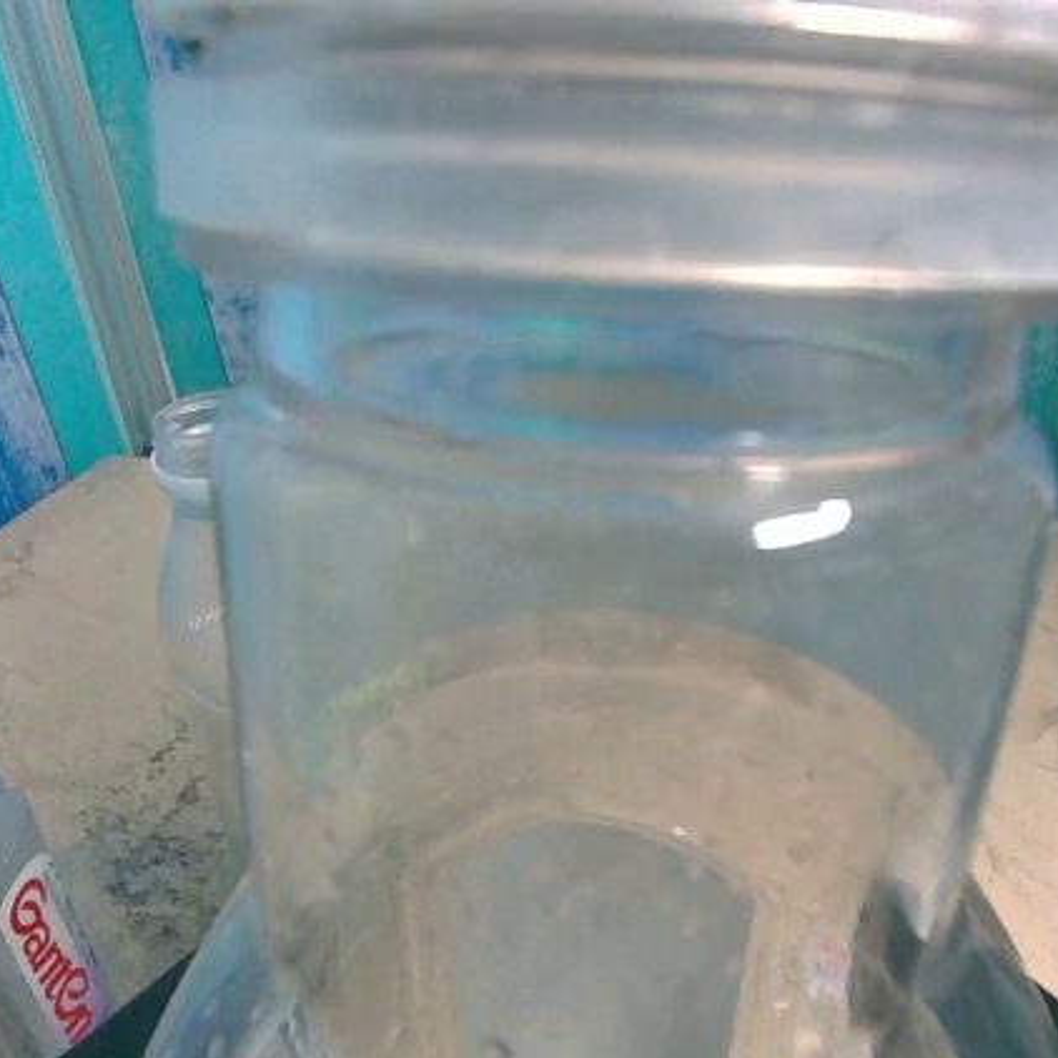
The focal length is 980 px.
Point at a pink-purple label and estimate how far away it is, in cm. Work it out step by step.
Position in the image: (38, 926)
Edge pixels: (21, 966), (83, 937)
Apparent size = √((83 - 21)² + (966 - 937)²) = 68 px
Real size ≈ 1.5 cm
Distance = focal length × real size / apparent size = 980 × 1.5 / 68 = 21.6 cm
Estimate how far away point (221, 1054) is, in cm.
7.3
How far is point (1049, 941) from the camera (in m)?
0.344
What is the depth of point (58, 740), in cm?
46.7
